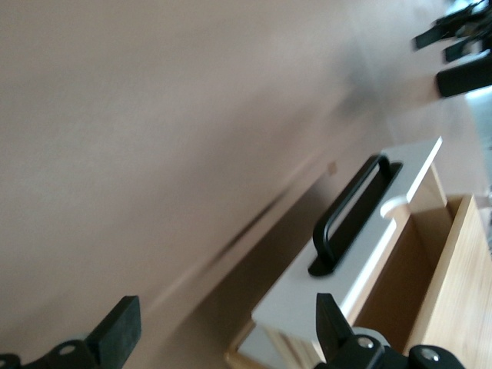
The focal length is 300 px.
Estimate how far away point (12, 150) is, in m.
0.25
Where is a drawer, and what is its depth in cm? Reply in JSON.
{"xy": [443, 291], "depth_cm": 31.1}
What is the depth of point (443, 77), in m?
0.96
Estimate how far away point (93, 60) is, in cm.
30.0
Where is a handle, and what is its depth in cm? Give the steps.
Position in the image: (332, 247)
Edge pixels: (333, 203), (363, 224)
Size in the image = √((363 - 333)² + (224 - 203)²) = 37 px
True size ≈ 3.9 cm
Depth = focal length × true size / size in the image = 300 × 3.9 / 37 = 31.6 cm
